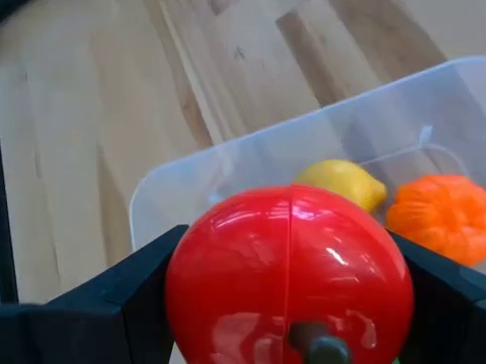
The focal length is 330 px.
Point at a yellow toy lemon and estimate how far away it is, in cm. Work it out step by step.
Position in the image: (343, 184)
Endpoints: (308, 166), (385, 197)
Apparent span = √((385 − 308)² + (197 − 166)²) = 83 px
True span ≈ 4.9 cm
Depth = focal length × true span / apparent span = 330 × 4.9 / 83 = 19.5 cm
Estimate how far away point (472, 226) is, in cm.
16.2
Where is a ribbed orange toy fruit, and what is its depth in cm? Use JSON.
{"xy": [444, 217], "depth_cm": 16.0}
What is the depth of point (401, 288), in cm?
7.0
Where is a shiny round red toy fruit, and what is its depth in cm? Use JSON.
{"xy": [290, 275], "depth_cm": 6.7}
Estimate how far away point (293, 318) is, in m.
0.067
